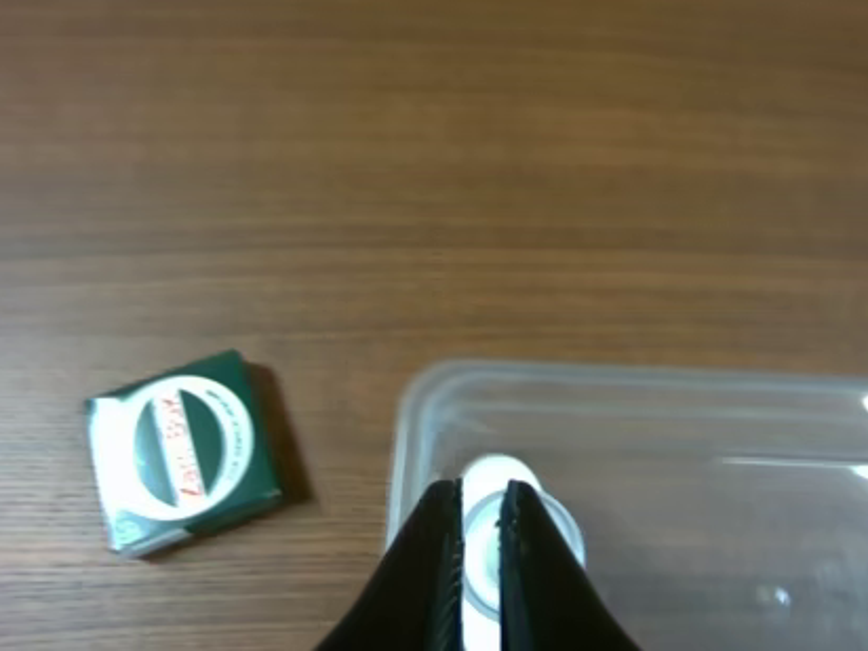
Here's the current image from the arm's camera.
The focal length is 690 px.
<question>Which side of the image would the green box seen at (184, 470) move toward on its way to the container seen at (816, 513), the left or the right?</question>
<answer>right</answer>
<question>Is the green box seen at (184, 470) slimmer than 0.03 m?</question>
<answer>No.</answer>
